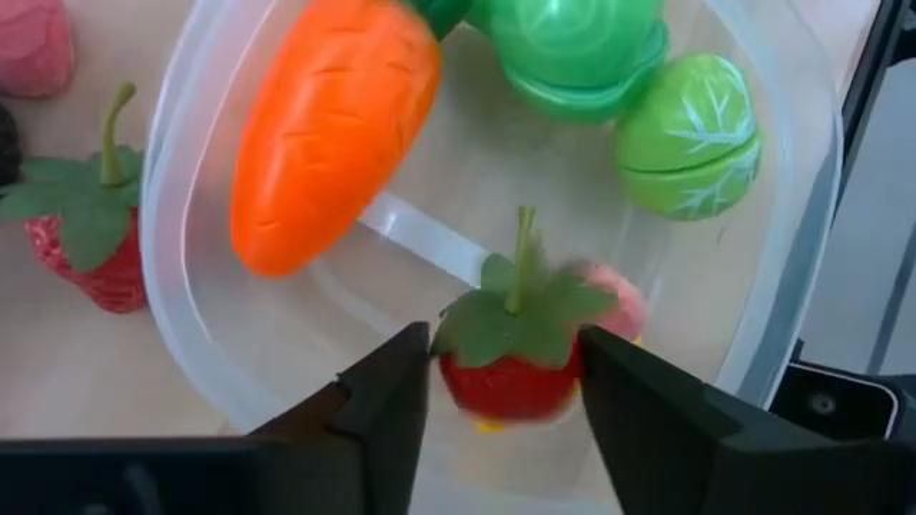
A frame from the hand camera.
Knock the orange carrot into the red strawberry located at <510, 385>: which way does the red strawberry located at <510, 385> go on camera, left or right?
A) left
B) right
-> B
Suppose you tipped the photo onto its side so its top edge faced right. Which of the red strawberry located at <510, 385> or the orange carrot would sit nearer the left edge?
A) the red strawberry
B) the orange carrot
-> A
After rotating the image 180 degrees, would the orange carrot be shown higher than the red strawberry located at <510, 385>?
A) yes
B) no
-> B
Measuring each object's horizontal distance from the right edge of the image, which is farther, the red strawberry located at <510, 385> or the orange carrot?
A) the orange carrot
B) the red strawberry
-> A
